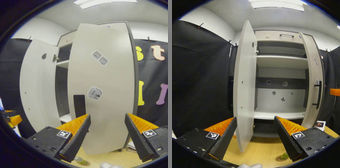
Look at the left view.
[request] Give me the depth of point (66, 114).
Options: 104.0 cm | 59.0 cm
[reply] 59.0 cm
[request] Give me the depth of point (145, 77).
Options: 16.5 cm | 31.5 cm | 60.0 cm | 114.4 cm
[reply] 60.0 cm
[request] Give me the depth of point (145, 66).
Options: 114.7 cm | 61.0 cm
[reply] 61.0 cm
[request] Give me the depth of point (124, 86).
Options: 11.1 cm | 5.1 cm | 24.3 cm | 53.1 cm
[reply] 24.3 cm
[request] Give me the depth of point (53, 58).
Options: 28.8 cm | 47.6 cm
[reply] 47.6 cm
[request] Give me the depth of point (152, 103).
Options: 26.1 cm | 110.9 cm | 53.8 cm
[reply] 53.8 cm
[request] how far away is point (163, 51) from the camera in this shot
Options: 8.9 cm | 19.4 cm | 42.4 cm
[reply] 42.4 cm
